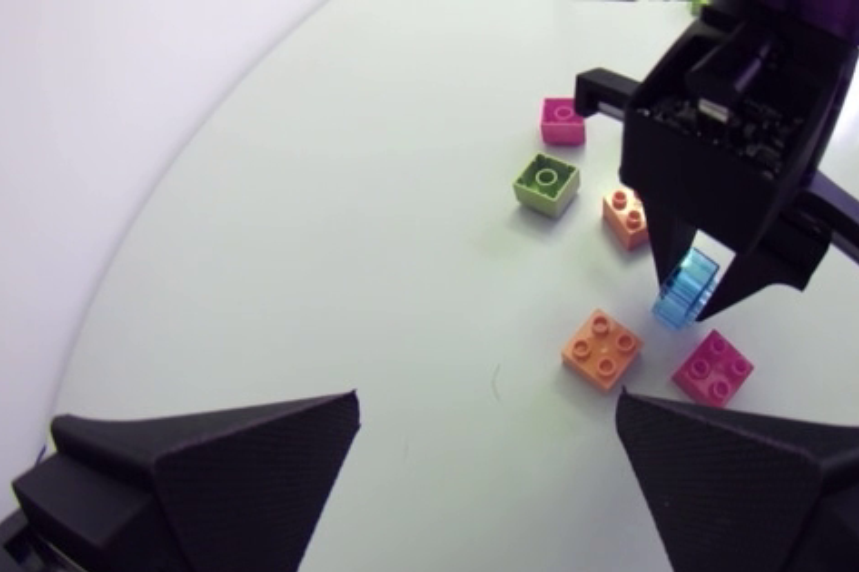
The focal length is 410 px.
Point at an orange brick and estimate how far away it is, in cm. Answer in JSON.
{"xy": [602, 351], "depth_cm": 20.0}
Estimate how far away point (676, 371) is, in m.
0.189
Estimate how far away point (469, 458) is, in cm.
21.0
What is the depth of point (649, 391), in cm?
20.3
